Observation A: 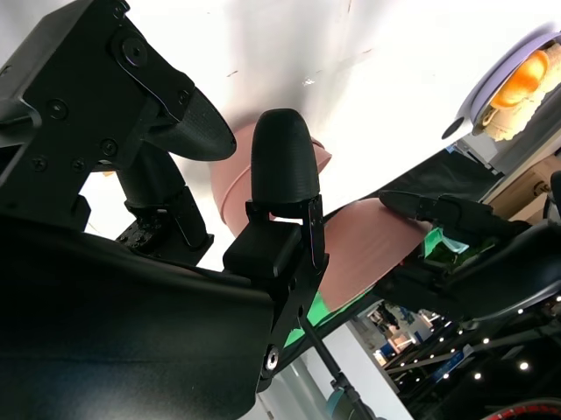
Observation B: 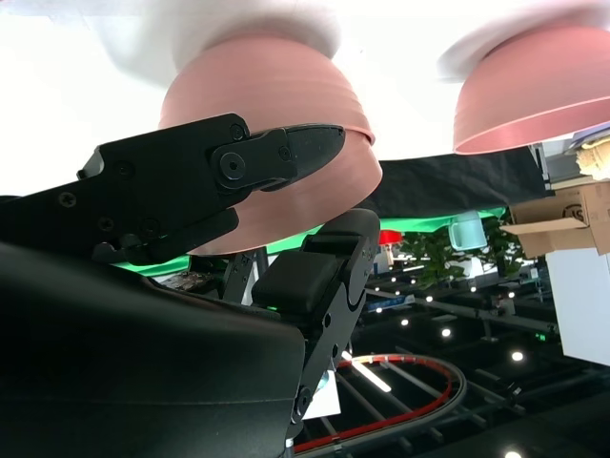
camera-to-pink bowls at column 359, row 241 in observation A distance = 0.307 metres
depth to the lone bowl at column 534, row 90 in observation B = 0.219 metres
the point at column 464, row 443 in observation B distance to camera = 3.400 metres
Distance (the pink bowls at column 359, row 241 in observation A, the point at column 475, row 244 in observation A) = 0.091 metres
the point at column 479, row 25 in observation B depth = 0.227 metres
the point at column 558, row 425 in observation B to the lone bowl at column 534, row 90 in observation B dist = 4.137 metres
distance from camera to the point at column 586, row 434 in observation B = 3.117 metres
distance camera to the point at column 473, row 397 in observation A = 4.935 metres
